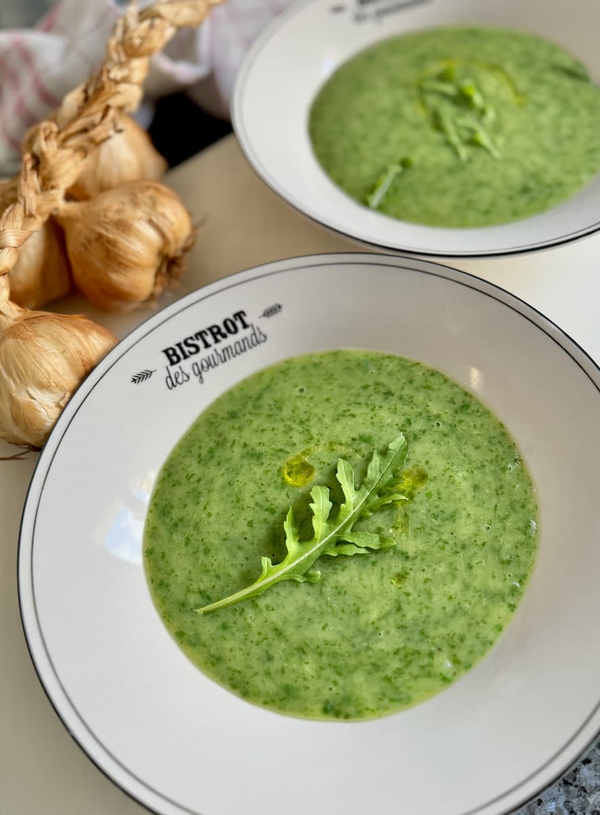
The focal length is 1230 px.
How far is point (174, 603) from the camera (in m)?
0.513
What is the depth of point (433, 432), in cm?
53.5
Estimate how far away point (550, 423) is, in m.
0.521
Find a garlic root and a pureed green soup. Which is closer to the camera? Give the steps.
Garlic root: at (127, 243), depth ≈ 56.0 cm
Pureed green soup: at (355, 595), depth ≈ 50.2 cm
Compare the depths: 50.2 < 56.0
Answer: pureed green soup
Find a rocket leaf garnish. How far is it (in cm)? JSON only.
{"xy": [333, 526], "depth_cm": 50.6}
